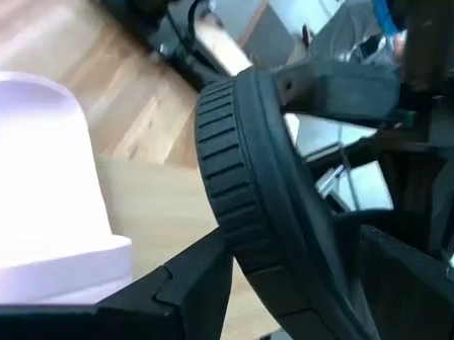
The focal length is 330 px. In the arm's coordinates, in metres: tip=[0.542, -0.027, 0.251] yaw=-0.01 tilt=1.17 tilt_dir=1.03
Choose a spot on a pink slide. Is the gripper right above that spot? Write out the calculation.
Pink slide: at (27, 192)
Going straight down, the gripper lands at: (28, 325)
Gap right in the picture ≈ -0.048 m
Gap up in the picture ≈ 0.070 m
Picture right, in the arm's axes = (cos(yaw), sin(yaw)) = (cos(-0.01), sin(-0.01)) = (1.000, -0.010)
Picture up, in the arm's axes = (-sin(yaw), cos(yaw)) = (0.010, 1.000)
Move = gap right × picture right + gap up × picture up = -0.048 × (1.000, -0.010) + 0.070 × (0.010, 1.000) = (-0.047, 0.070) m
Target = tip + move = (0.542, -0.027) + (-0.047, 0.070) = (0.495, 0.043) m
Length of the move = √((-0.047)² + 0.070²) = 0.084 m
Lined up (within 0.02 m)? 0.084 ≥ 0.02, so no
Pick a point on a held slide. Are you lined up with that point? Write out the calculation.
Held slide: at (248, 192)
Going straight down, the gripper lands at: (28, 325)
Gap right in the picture ≈ -0.028 m (as if seen from straight overhead; perspective puts the point's pixel right of the landing spot)
Gap up in the picture ≈ 0.006 m
Picture right, in the arm's axes = (cos(yaw), sin(yaw)) = (cos(-0.01), sin(-0.01)) = (1.000, -0.010)
Picture up, in the arm's axes = (-sin(yaw), cos(yaw)) = (0.010, 1.000)
Move = gap right × picture right + gap up × picture up = -0.028 × (1.000, -0.010) + 0.006 × (0.010, 1.000) = (-0.028, 0.006) m
Target = tip + move = (0.542, -0.027) + (-0.028, 0.006) = (0.514, -0.021) m
Length of the move = √((-0.028)² + 0.006²) = 0.029 m
Lined up (within 0.02 m)? 0.029 ≥ 0.02, so no
